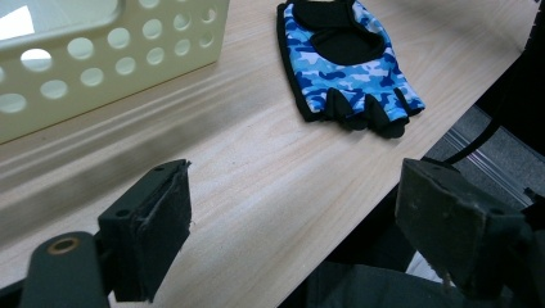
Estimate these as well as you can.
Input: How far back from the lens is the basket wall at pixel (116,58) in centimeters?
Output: Its depth is about 12.1cm.
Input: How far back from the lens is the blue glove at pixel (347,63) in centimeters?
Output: Its depth is about 18.8cm.
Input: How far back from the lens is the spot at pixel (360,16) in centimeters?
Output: Its depth is about 21.1cm.
